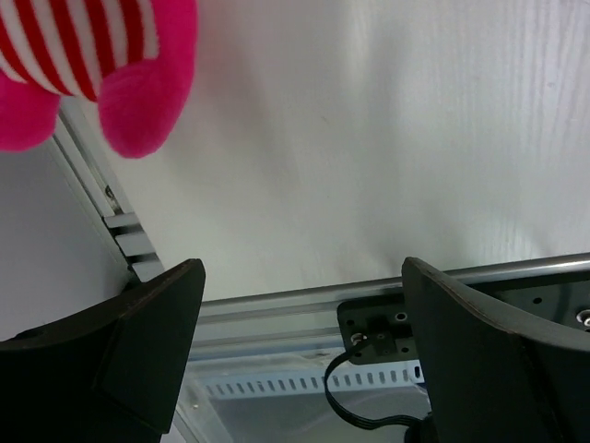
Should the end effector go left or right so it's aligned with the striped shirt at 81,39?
Confirmed: left.
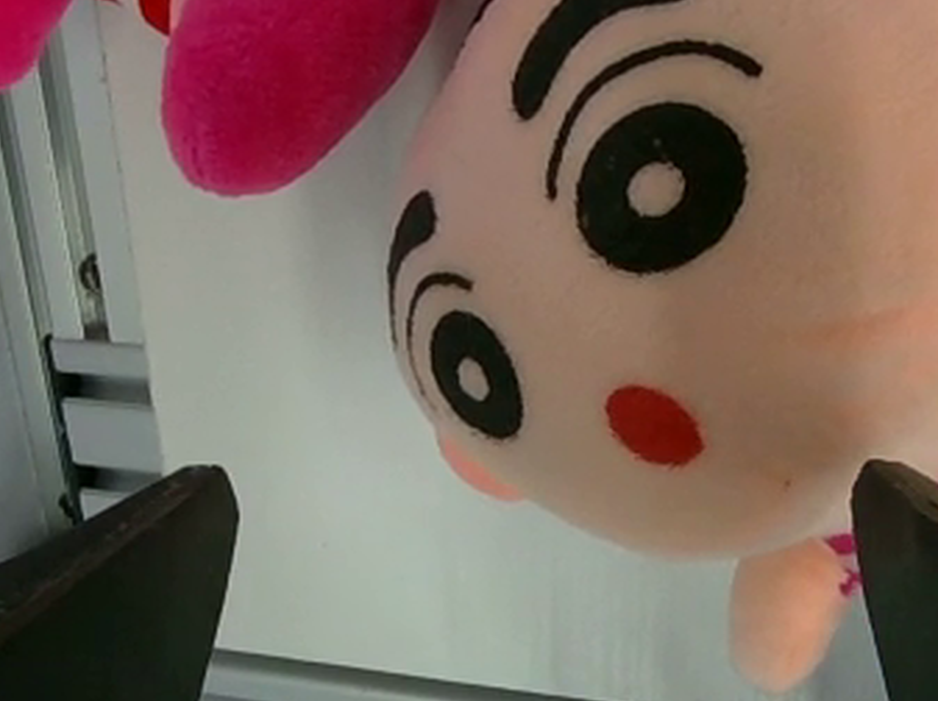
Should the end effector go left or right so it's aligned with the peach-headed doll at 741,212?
Confirmed: right.
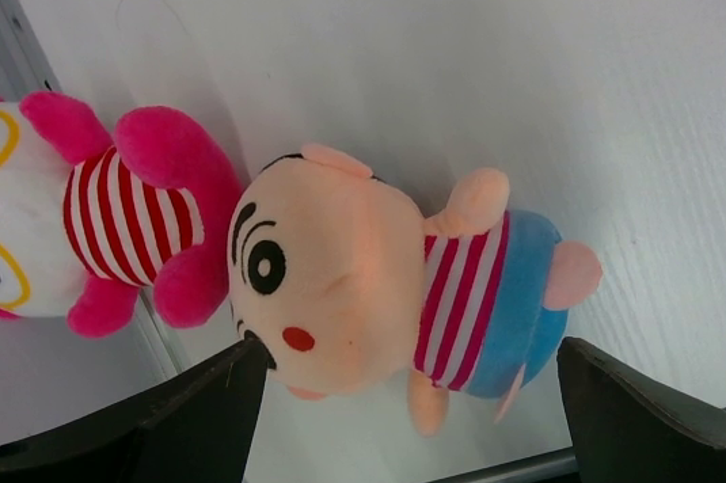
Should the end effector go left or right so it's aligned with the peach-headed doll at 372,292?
Confirmed: left.
